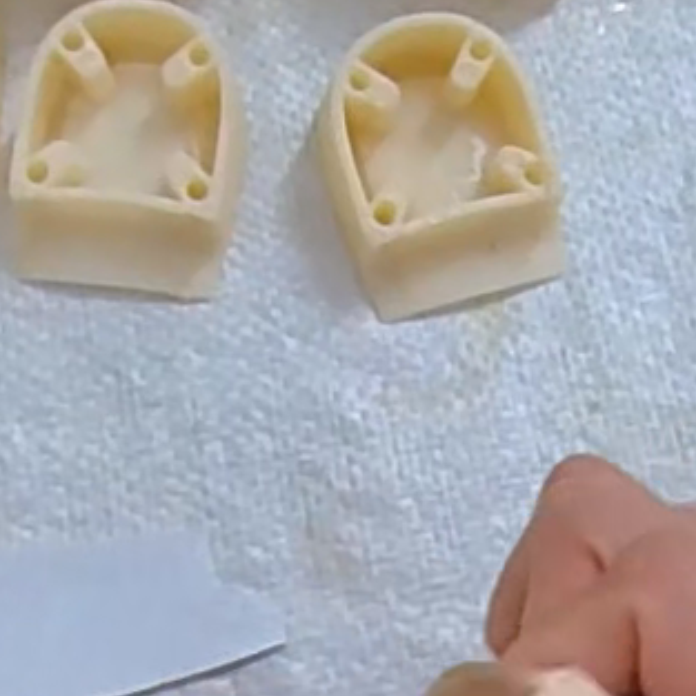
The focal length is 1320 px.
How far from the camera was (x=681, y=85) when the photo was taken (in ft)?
1.017

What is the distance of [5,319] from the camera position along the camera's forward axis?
0.286 m

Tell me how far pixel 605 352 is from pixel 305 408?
6.7cm

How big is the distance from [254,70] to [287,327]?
6.4 cm

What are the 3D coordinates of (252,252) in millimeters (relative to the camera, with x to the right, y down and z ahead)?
(-21, -21, 294)

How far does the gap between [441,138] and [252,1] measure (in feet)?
0.194

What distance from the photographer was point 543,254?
292 mm

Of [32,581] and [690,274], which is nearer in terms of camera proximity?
[32,581]

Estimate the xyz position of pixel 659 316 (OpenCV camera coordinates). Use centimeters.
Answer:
(6.9, -0.7, 29.2)

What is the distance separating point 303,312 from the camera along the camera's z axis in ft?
0.954

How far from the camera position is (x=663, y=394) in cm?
28.6

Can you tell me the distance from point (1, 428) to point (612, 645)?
6.13 inches

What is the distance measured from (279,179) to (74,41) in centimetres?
5.4

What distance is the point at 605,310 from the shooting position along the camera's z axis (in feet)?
0.961

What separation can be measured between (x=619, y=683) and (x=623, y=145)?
168 mm

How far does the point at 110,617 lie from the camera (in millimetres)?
265

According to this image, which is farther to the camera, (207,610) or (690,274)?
(690,274)

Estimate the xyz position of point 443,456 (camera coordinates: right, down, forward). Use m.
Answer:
(0.020, 0.023, 0.280)

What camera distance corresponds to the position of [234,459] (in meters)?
0.279

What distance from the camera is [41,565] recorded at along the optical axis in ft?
0.882
